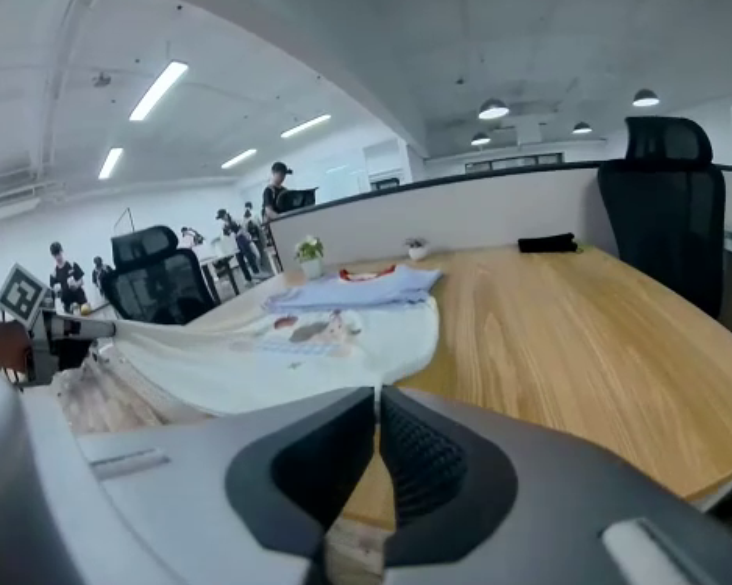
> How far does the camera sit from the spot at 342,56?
1430 millimetres from the camera.
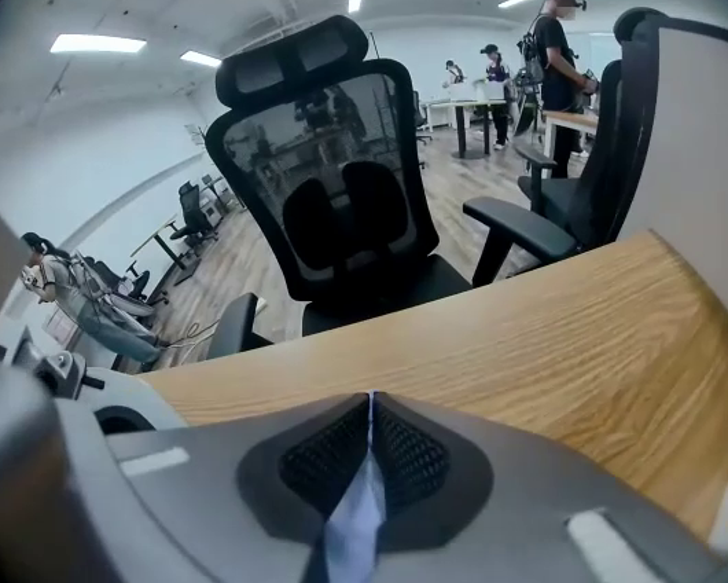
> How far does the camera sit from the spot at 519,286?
141 millimetres from the camera.
